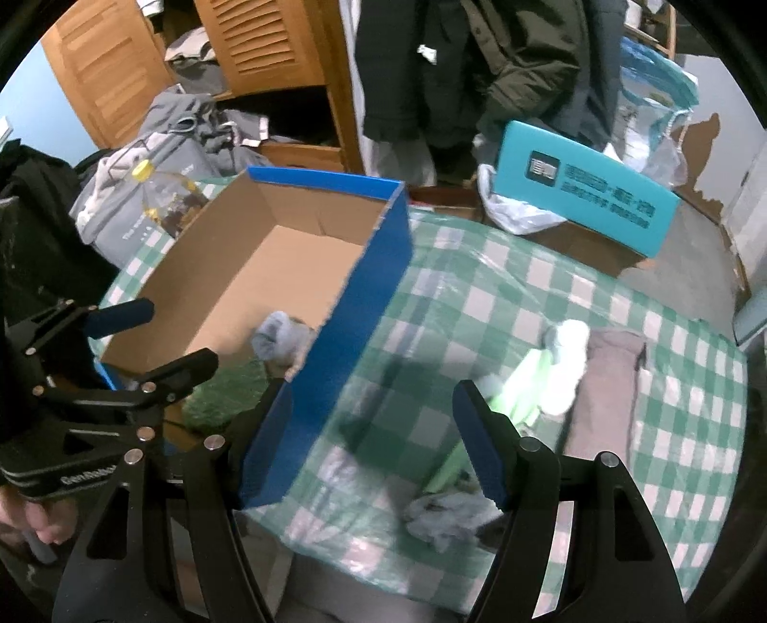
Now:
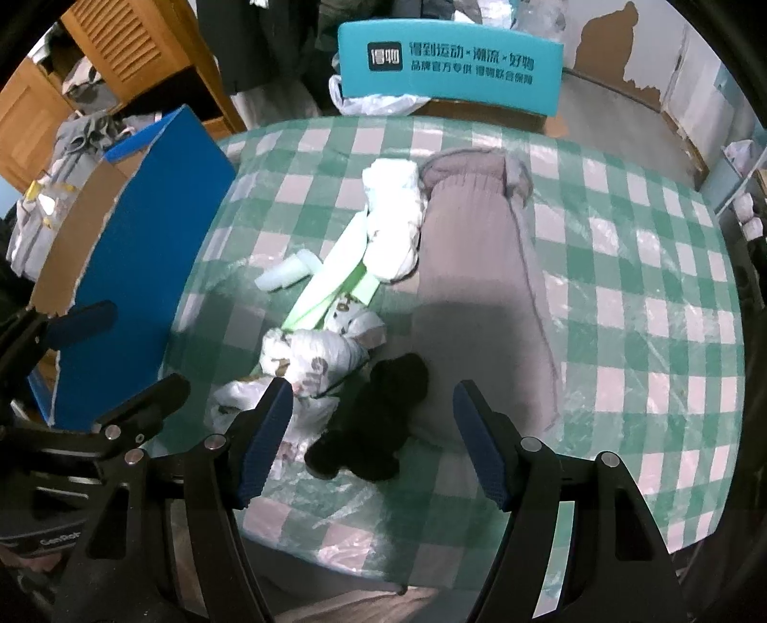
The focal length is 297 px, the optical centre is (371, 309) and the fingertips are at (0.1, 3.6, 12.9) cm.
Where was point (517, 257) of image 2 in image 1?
[629, 413]
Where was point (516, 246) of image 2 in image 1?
[631, 406]
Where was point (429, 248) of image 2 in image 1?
[582, 396]
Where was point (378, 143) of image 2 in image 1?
[547, 279]
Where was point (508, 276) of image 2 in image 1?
[622, 427]
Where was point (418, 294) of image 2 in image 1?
[564, 425]
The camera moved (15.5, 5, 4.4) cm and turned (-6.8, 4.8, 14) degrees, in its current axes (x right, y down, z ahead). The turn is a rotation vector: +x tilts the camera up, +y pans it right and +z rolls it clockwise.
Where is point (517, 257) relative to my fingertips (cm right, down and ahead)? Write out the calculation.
Match in image 1: (629, 413)
Lens distortion: too large to triangulate
Estimated depth ≈ 17.8 cm
Right of the camera ≈ 9.7 cm
Down from the camera ≈ -3.5 cm
Offset = (right, down, depth) - fingertips = (9.7, -3.5, 17.8) - (0.1, 3.6, 12.9) = (9.6, -7.1, 4.9) cm
Between the fingers? no
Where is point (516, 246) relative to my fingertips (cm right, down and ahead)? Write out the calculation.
Match in image 1: (631, 406)
Lens distortion: too large to triangulate
Estimated depth ≈ 17.8 cm
Right of the camera ≈ 9.7 cm
Down from the camera ≈ -4.2 cm
Offset = (right, down, depth) - fingertips = (9.7, -4.2, 17.8) - (0.1, 3.6, 12.9) = (9.6, -7.8, 4.9) cm
Between the fingers? no
